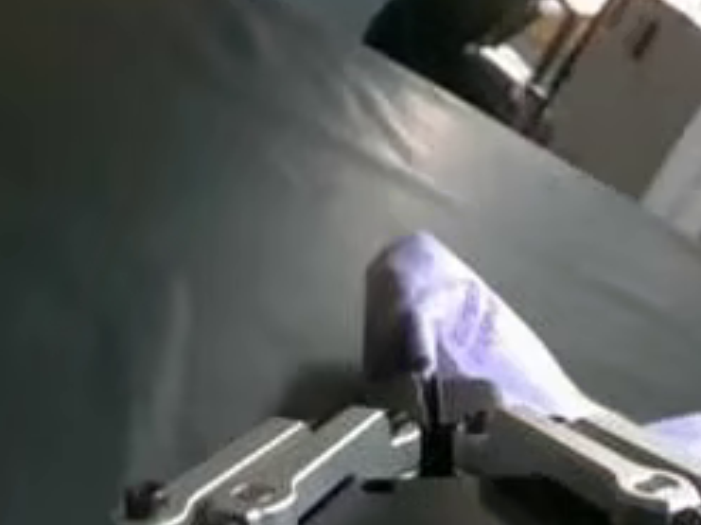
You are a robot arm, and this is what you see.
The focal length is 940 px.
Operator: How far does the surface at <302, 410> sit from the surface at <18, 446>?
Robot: around 8.4 cm
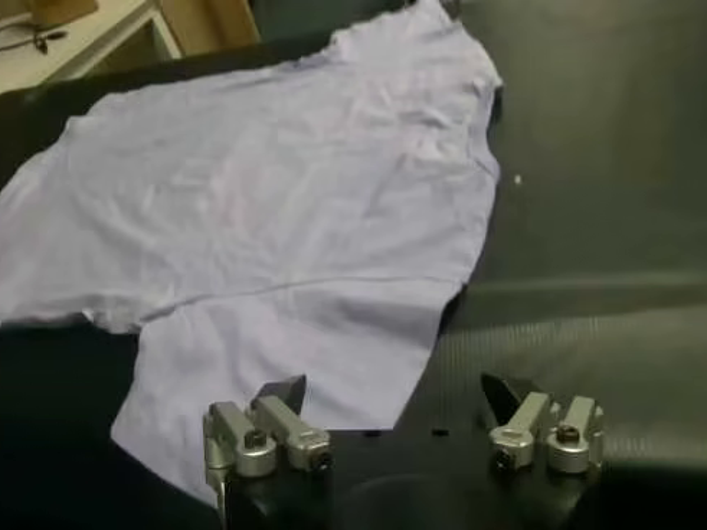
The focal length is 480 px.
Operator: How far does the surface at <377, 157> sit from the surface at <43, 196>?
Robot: around 34.2 cm
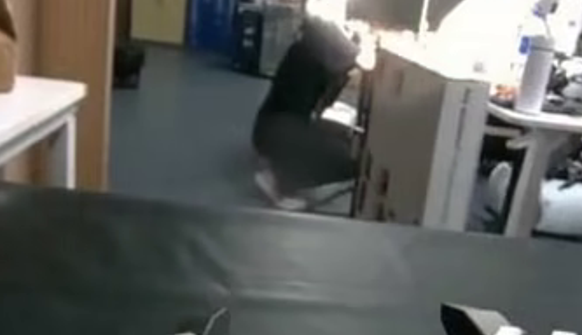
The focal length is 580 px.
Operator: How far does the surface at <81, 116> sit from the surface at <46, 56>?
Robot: around 31.7 cm
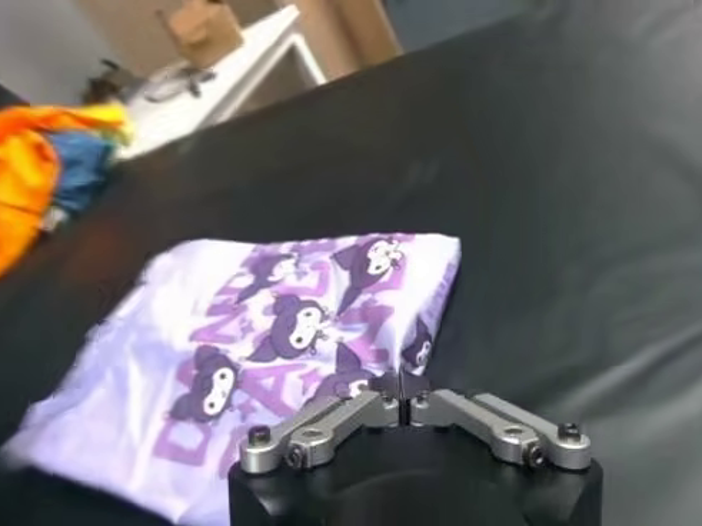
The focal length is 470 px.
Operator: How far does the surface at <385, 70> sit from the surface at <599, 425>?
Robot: around 49.9 cm
